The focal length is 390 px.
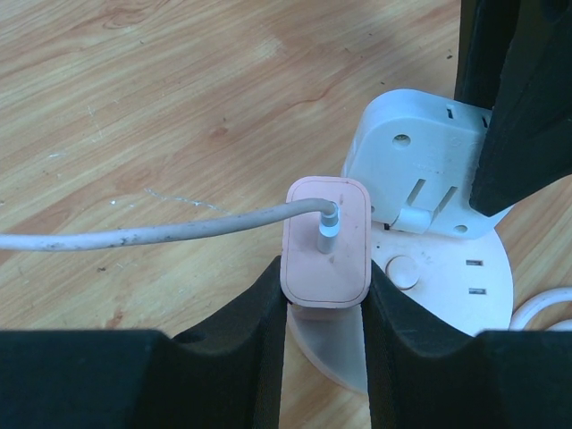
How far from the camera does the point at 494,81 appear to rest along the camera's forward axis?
121mm

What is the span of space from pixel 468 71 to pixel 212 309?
0.143 meters

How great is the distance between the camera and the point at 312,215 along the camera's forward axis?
12.0 cm

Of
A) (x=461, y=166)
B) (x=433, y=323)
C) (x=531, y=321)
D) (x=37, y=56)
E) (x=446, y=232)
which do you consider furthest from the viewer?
(x=37, y=56)

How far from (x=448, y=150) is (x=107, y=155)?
0.167 metres

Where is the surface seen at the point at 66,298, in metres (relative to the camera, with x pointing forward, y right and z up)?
(0.181, -0.096, -0.038)

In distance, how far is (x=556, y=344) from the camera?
0.031 meters

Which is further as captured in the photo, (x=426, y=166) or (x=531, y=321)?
(x=531, y=321)

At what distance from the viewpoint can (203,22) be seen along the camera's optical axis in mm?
243

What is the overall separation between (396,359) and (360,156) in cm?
8.5

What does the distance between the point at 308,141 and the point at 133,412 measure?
0.623ft

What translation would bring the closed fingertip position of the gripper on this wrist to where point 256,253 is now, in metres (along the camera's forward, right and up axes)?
(0.042, -0.030, 0.001)

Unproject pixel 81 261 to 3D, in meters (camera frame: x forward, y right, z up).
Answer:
(0.188, -0.093, -0.022)

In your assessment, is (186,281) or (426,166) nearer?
(426,166)

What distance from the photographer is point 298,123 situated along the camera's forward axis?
0.716 ft

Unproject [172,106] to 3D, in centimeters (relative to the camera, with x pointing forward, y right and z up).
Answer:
(22.0, -6.2, 5.9)

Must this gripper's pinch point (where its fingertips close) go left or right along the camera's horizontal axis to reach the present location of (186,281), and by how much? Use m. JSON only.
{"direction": "left", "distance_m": 0.062}

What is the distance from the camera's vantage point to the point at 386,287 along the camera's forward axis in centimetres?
10.7

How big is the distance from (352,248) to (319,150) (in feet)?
0.352

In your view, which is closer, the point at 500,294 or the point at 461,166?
the point at 461,166

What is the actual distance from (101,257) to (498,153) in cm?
17.2

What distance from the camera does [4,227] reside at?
7.59 inches

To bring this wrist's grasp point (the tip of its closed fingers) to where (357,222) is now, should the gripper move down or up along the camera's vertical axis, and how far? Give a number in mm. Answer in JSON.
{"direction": "up", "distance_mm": 17}

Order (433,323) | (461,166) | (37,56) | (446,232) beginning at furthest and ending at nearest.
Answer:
(37,56) → (446,232) → (461,166) → (433,323)

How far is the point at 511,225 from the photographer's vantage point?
0.199 meters

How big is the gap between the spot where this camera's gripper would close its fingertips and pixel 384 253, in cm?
2.9

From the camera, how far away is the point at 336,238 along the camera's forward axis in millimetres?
112
